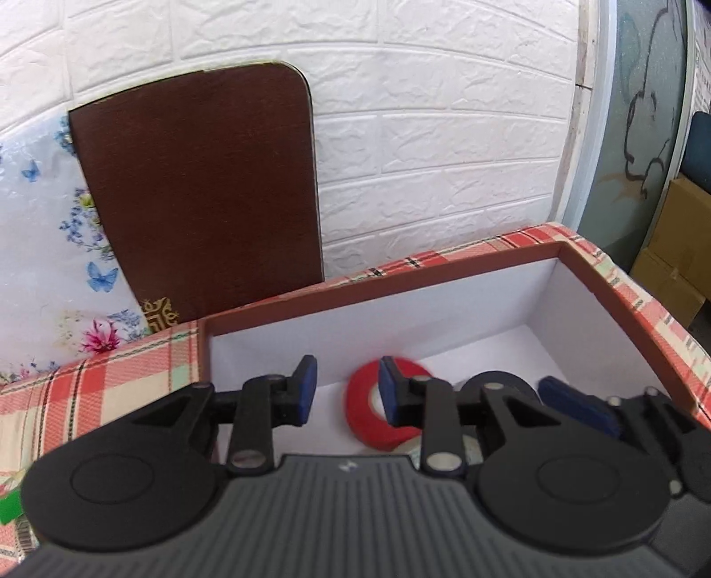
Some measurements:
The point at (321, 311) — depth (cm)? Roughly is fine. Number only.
20
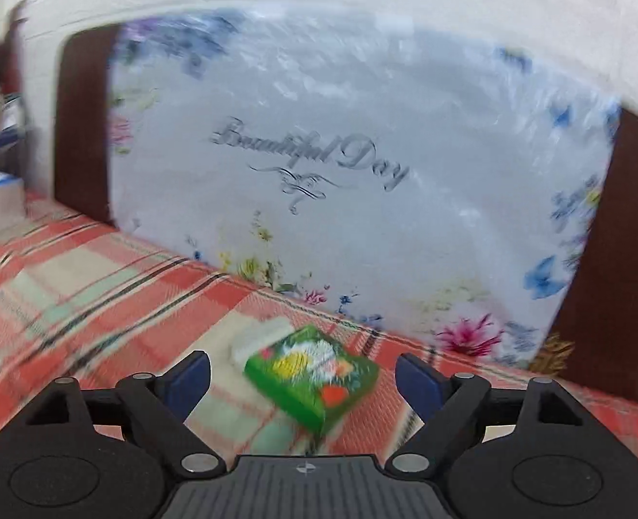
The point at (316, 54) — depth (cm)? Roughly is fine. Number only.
25
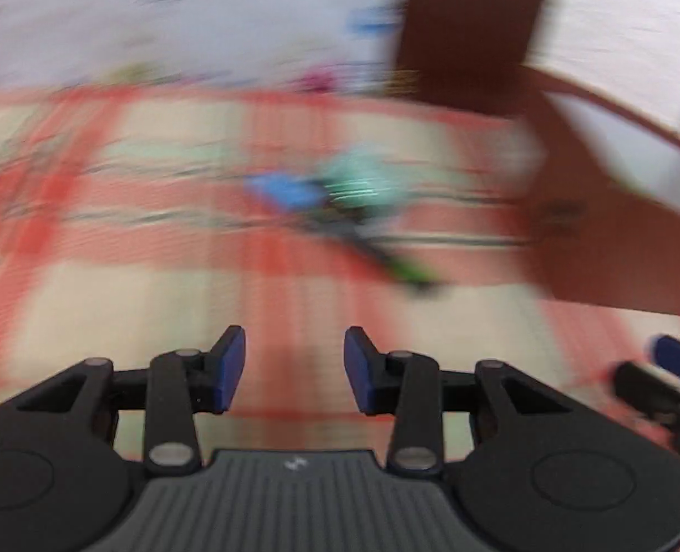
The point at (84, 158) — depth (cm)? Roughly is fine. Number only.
25
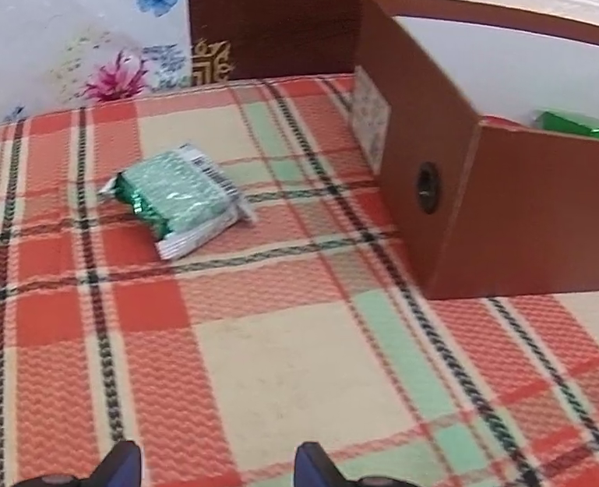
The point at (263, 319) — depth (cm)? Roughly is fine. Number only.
27
